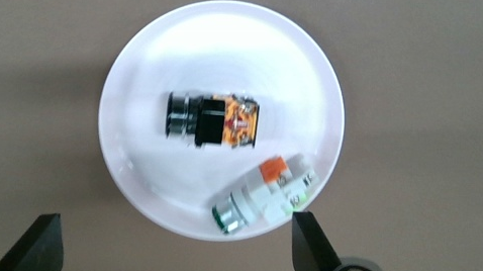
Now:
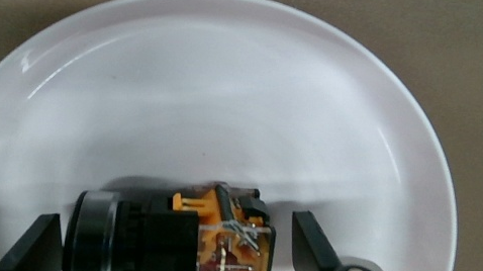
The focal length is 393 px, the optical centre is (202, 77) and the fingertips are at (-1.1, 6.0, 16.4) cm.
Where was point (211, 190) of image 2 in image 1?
[230, 96]
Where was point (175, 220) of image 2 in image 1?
[215, 102]
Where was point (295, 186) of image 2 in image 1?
[271, 96]
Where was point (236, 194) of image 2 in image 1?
[242, 96]
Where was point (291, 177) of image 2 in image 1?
[268, 92]
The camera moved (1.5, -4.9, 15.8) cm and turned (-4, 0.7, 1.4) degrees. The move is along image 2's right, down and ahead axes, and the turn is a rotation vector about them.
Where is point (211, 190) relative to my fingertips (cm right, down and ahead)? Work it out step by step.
Match in image 1: (230, 96)
Lens distortion: small
Without the rotation = (230, 96) rotated by (4, -0.7, -1.4) degrees = (225, 68)
Disparity in y = 68 − 190 = -122 px
Pixels from centre = 68 − 77 = -9 px
Depth = (focal length × move down − pixels from centre × move ahead) ÷ disparity = (393 × (-4.9) − (-9) × 15.8) ÷ (-122) = (-1925.7 − (-142.2)) ÷ (-122) = -1783.5 ÷ (-122) = 14.6 cm
Right of the camera = (x − centre x) × depth ÷ focal length = (211 − 202) × 14.6 ÷ 393 = 0.3 cm
Down from the camera = (y − centre y) × depth ÷ focal length = (190 − 77) × 14.6 ÷ 393 = 4.2 cm
From the fingertips = (right, down, depth) − fingertips = (0.3, 4.2, 14.6) − (-1.1, 6.0, 16.4) = (1.4, -1.8, -1.8) cm
Would the fingertips close on that exact spot? no
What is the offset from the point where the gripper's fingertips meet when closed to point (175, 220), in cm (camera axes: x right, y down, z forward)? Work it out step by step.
Match in image 1: (215, 102)
Lens distortion: small
Without the rotation = (215, 102) rotated by (4, -0.7, -1.4) degrees = (210, 74)
Disparity in y = 74 − 220 = -146 px
Pixels from centre = 74 − 77 = -3 px
Depth = (focal length × move down − pixels from centre × move ahead) ÷ disparity = (393 × (-4.9) − (-3) × 15.8) ÷ (-146) = (-1925.7 − (-47.4)) ÷ (-146) = -1878.3 ÷ (-146) = 12.9 cm
Right of the camera = (x − centre x) × depth ÷ focal length = (175 − 202) × 12.9 ÷ 393 = -0.9 cm
Down from the camera = (y − centre y) × depth ÷ focal length = (220 − 77) × 12.9 ÷ 393 = 4.7 cm
From the fingertips = (right, down, depth) − fingertips = (-0.9, 4.7, 12.9) − (-1.1, 6.0, 16.4) = (0.2, -1.3, -3.5) cm
Would the fingertips close on that exact spot? maybe
